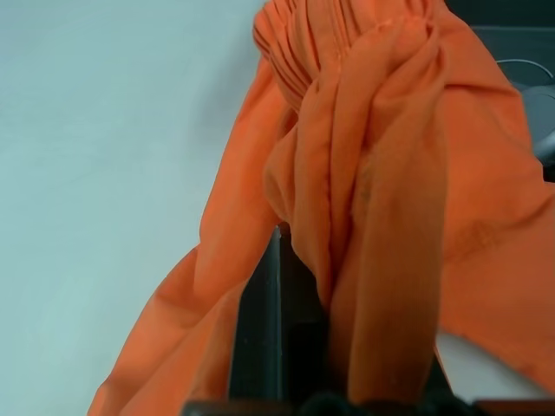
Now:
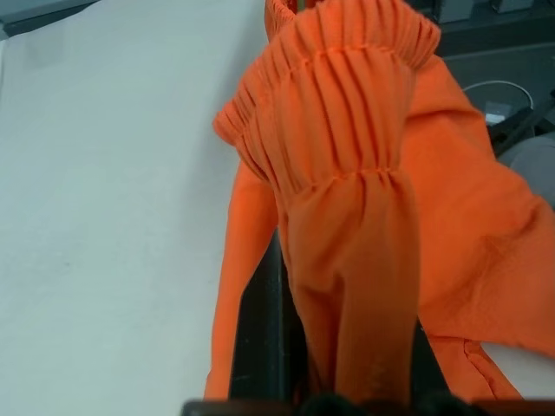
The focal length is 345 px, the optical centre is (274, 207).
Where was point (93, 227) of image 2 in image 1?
[82, 83]
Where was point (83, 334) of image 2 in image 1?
[58, 171]
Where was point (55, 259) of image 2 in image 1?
[41, 106]
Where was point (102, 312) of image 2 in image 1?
[79, 155]
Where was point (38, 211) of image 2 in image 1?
[30, 62]
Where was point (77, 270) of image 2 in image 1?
[61, 118]
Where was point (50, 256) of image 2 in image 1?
[37, 103]
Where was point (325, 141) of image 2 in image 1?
moved
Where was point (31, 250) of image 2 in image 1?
[19, 95]
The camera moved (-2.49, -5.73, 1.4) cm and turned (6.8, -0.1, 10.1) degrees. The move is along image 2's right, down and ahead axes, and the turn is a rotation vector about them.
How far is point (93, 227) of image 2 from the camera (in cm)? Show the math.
Match in image 1: (82, 83)
Lens distortion: small
Corrected for the turn = (82, 83) rotated by (-6.8, 0.1, -10.1) degrees = (74, 161)
Shift in y = 161 - 227 = -66 px
Pixels from centre = 161 - 207 = -46 px
Depth = (focal length * move down - pixels from centre * move ahead) / shift = (345 * (-5.73) - (-46) * 1.4) / (-66) = (-1976.85 - (-64.4)) / (-66) = -1912.45 / (-66) = 29.0 cm
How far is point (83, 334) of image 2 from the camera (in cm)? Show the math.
Match in image 1: (58, 171)
Lens distortion: small
Corrected for the turn = (58, 171) rotated by (-6.8, 0.1, -10.1) degrees = (59, 250)
Shift in y = 250 - 334 = -84 px
Pixels from centre = 250 - 207 = 43 px
Depth = (focal length * move down - pixels from centre * move ahead) / shift = (345 * (-5.73) - 43 * 1.4) / (-84) = (-1976.85 - 60.2) / (-84) = -2037.05 / (-84) = 24.3 cm
